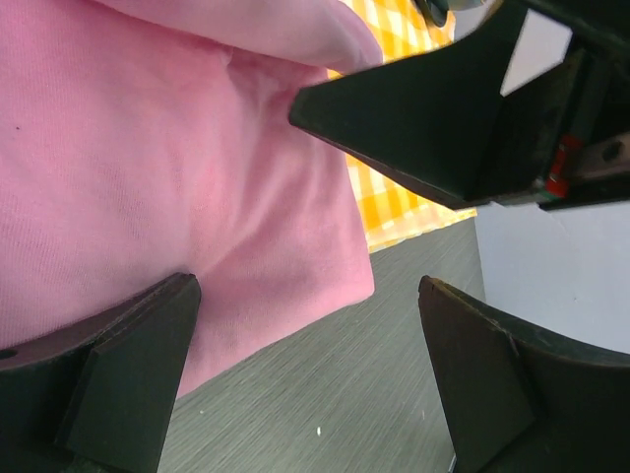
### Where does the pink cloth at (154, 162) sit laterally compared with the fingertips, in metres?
The lateral shift required before the jaws line up with the pink cloth at (154, 162) is 0.051 m to the left.

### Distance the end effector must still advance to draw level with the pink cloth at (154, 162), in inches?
Along the gripper's pointing direction, the pink cloth at (154, 162) lies ahead of the fingertips by 0.8 in.

